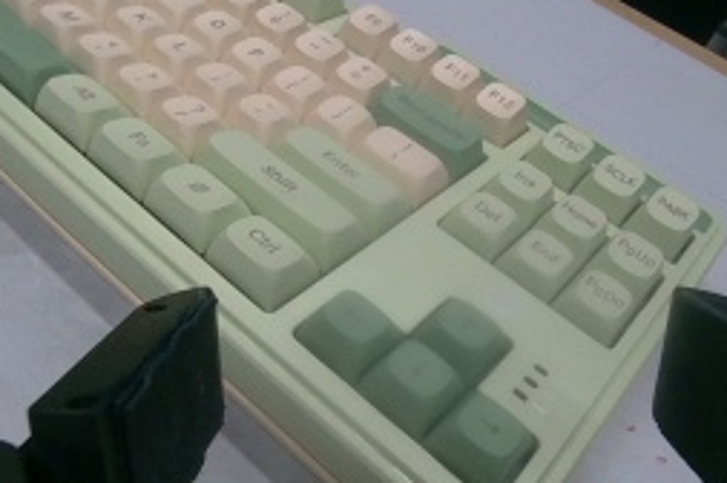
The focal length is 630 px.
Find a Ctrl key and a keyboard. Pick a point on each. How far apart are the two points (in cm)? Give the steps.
Ctrl key: at (257, 257), depth ≈ 14.5 cm
Keyboard: at (274, 153), depth ≈ 17.6 cm
Offset across the image ≈ 3.2 cm
Depth offset = 17.6 - 14.5 = 3.1 cm
Distance = √(offset across the image² + depth offset²) = √(3.2² + 3.1²) = 4.5 cm
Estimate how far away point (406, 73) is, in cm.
21.3
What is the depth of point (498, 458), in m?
0.127
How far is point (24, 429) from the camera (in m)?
0.134
